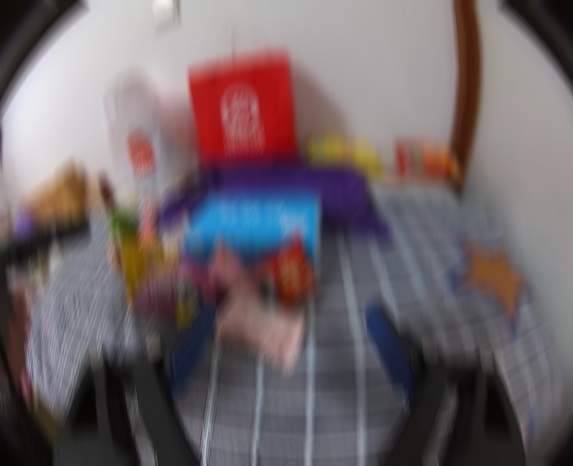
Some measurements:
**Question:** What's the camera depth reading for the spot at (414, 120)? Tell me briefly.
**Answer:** The depth is 46.3 centimetres.

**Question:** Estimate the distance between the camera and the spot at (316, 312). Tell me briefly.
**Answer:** Maybe 21.4 centimetres.

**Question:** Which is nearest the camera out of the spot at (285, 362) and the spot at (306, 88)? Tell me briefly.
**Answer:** That's the spot at (285, 362).

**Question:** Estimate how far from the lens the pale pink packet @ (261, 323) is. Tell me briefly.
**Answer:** About 18.3 centimetres from the camera.

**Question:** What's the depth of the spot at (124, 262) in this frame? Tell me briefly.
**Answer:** It's about 19.8 centimetres away.

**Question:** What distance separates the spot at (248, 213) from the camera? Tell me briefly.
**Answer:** Roughly 25.2 centimetres from the viewpoint.

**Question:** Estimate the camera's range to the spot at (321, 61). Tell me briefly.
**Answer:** About 39.6 centimetres.

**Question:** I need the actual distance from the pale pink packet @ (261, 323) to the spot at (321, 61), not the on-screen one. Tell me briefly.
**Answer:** Just about 56.3 centimetres.

